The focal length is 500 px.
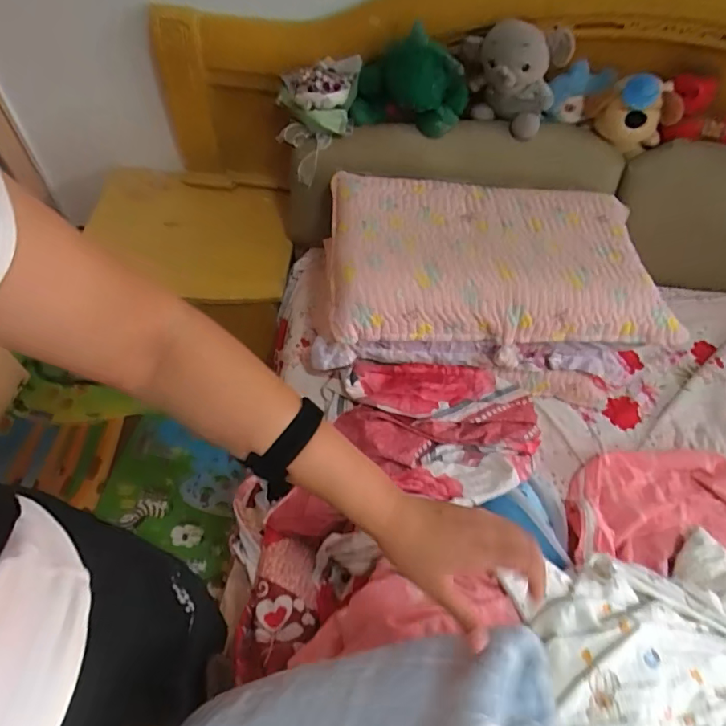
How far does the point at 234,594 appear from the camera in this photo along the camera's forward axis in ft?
3.44

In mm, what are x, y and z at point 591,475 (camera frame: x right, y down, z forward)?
(491, 241, 1078)

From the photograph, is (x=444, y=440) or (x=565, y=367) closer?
(x=444, y=440)

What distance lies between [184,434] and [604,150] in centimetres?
139.3

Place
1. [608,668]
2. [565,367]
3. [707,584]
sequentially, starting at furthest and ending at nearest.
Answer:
[565,367] → [707,584] → [608,668]

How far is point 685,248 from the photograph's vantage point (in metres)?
1.31

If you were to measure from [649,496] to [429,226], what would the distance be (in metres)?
0.77

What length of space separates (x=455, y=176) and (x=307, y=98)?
41.0 cm

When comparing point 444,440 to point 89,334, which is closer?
point 89,334

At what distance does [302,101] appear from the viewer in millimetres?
1156

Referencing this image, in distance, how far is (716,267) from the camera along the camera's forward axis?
53.20 inches

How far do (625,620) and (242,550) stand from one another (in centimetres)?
62.6

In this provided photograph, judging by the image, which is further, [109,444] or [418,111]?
[109,444]

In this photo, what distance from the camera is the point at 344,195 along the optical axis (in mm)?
1103

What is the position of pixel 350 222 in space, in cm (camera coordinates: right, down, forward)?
(-2.7, -30.3, 107.8)

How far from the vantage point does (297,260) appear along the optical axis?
54.65 inches

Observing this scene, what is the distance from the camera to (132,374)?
0.37 meters

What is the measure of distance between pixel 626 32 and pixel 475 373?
825 millimetres

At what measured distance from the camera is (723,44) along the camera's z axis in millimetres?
1123

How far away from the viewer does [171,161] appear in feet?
4.99

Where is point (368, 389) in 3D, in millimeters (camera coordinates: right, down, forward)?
(11, 57, 1094)

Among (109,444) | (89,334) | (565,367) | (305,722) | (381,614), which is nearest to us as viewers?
(89,334)

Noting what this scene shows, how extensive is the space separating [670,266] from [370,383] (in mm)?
911
